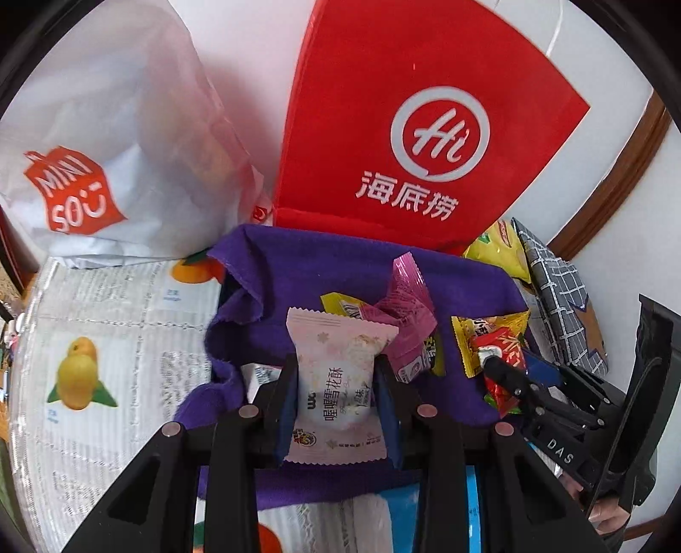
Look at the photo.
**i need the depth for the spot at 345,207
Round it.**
I'd estimate 22cm.

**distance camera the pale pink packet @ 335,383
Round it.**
Approximately 10cm.

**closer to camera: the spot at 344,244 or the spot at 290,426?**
The closer one is the spot at 290,426.

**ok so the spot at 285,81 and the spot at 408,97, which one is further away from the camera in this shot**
I'd go with the spot at 285,81.

